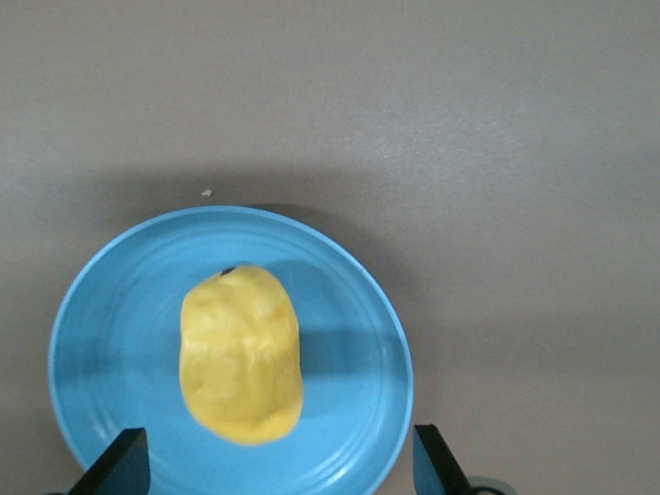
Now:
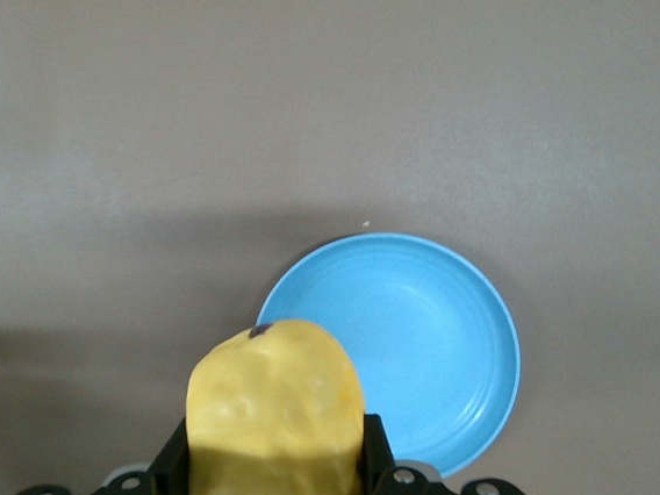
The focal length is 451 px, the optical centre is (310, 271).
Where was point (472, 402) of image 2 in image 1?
[355, 431]
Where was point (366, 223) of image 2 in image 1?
[207, 192]
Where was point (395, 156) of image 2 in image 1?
[242, 95]
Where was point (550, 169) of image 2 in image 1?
[453, 114]
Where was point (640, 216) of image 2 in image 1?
[570, 181]
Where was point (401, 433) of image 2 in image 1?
[267, 473]
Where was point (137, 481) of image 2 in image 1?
on the gripper
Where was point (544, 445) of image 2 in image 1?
hidden
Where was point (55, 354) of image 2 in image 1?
out of view
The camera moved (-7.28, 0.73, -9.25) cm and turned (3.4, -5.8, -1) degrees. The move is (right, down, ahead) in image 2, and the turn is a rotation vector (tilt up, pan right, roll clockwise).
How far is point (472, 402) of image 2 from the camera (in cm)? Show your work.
Match in image 1: (355, 431)
Lens distortion: small
Corrected for the turn = (355, 431) rotated by (-3.4, 5.8, 1) degrees = (400, 466)
Shift in x = 400 - 472 = -72 px
Pixels from centre = 400 - 310 = 90 px
Depth = (focal length · move right - pixels from centre · move ahead) / shift = (451 · (-7.28) - 90 · (-9.25)) / (-72) = (-3283.28 - (-832.5)) / (-72) = -2450.78 / (-72) = 34.0 cm
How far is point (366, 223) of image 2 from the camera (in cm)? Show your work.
Match in image 1: (207, 192)
Lens distortion: small
Corrected for the turn = (207, 192) rotated by (-3.4, 5.8, 1) degrees = (256, 219)
Shift in x = 256 - 366 = -110 px
Pixels from centre = 256 - 310 = -54 px
Depth = (focal length · move right - pixels from centre · move ahead) / shift = (451 · (-7.28) - (-54) · (-9.25)) / (-110) = (-3283.28 - 499.5) / (-110) = -3782.78 / (-110) = 34.4 cm
